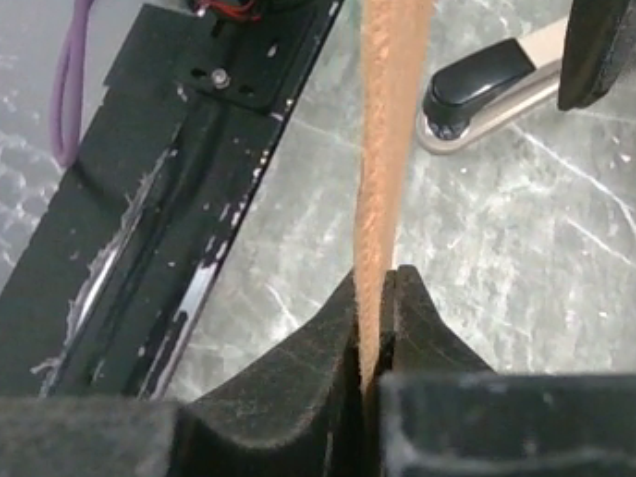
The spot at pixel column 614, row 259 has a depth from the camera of 422 millimetres.
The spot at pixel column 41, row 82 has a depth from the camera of 507 millimetres.
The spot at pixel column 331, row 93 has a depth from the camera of 476 millimetres.
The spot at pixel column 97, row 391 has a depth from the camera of 452 millimetres.
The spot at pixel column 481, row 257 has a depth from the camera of 435 millimetres.
